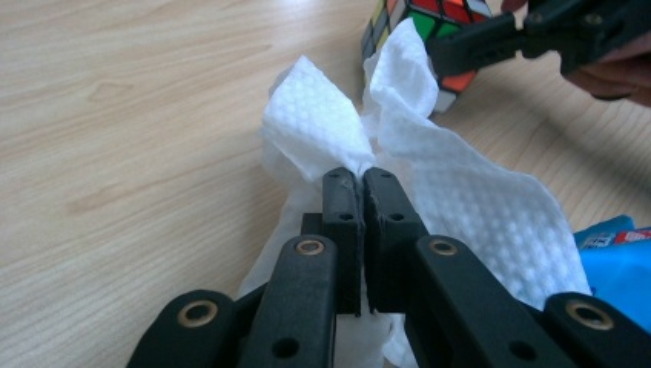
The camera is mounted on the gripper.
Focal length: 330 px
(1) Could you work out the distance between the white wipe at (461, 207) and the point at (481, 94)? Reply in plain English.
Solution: The distance separating the white wipe at (461, 207) and the point at (481, 94) is roughly 19.2 centimeters.
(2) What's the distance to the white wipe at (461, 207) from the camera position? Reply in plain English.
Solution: Along the camera's viewing axis, the white wipe at (461, 207) is 10.0 centimeters out.
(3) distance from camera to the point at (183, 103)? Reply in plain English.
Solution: The range from the camera to the point at (183, 103) is 17.5 centimeters.
